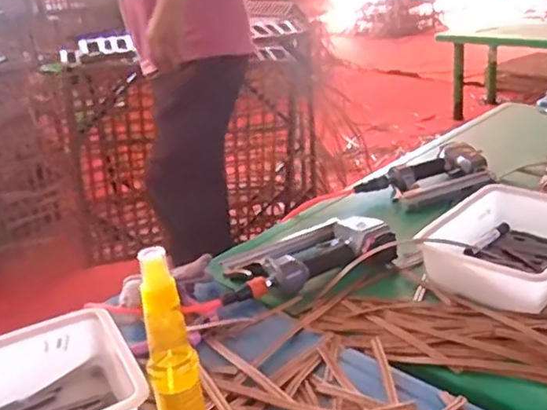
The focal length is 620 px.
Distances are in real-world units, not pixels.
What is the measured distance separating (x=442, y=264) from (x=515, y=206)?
0.248 meters

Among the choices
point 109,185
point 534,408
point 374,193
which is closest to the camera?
point 534,408

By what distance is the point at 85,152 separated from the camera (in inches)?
66.77

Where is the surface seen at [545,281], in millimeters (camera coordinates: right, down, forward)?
(341, 97, 744)

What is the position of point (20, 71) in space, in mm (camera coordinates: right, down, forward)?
(-762, -410, 2024)

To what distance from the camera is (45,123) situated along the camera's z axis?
207.8 cm

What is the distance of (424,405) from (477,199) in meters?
0.462

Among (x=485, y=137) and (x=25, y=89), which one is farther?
(x=25, y=89)

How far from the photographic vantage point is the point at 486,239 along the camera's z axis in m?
0.952

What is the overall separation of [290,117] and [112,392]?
1.252 m

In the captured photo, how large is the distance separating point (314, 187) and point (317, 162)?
91 mm

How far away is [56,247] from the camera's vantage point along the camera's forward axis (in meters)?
1.954

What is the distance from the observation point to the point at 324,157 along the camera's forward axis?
6.520 ft

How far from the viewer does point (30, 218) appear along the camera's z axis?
7.071 ft

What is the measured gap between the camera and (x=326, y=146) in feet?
6.437

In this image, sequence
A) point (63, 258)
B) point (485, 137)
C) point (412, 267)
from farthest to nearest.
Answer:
1. point (63, 258)
2. point (485, 137)
3. point (412, 267)

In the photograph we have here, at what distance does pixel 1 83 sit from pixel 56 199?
412mm

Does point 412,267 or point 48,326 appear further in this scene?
point 412,267

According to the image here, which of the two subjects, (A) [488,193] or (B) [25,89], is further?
(B) [25,89]

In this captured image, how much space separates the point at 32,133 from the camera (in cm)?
207.7

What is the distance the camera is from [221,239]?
5.407ft

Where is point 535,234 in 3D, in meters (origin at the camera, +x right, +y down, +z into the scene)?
(0.430, 0.049, 0.975)

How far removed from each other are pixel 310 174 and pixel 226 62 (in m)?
0.691
